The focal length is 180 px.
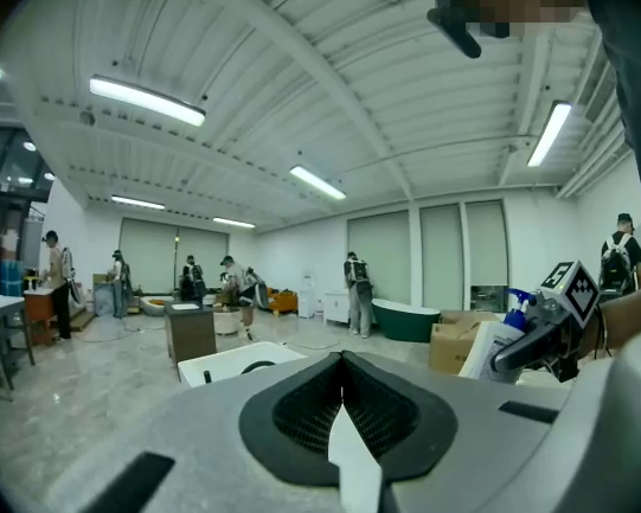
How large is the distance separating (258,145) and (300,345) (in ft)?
9.730

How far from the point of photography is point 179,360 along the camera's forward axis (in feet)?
4.628

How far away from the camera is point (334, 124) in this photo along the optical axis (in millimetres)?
1809

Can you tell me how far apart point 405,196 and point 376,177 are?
786mm

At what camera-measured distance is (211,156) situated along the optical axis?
213.4 centimetres

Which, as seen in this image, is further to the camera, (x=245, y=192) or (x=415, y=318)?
(x=245, y=192)

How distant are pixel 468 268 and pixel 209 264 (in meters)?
6.605

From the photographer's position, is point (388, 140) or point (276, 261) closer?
point (388, 140)

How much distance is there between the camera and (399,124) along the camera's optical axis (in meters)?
1.687

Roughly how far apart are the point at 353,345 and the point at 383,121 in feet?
10.111

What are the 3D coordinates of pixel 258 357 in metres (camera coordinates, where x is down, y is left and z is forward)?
(0.745, 0.469, 1.197)

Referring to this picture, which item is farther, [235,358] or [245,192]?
[245,192]

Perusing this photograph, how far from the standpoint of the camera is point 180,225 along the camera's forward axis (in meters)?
4.608

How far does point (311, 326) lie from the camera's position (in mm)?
3607

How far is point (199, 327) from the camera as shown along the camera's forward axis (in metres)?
1.614

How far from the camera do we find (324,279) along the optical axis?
440.7 cm

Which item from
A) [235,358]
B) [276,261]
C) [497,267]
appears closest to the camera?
[235,358]

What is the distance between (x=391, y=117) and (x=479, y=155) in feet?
4.915

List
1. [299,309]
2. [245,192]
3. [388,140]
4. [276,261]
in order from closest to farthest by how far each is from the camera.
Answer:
[388,140] → [245,192] → [299,309] → [276,261]

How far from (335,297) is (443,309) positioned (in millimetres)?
2145

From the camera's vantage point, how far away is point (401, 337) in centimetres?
261.1

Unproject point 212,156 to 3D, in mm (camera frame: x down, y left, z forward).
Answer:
(-1384, 1509, 2144)

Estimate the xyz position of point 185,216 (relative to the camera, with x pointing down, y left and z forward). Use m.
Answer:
(-1.231, 4.067, 4.707)
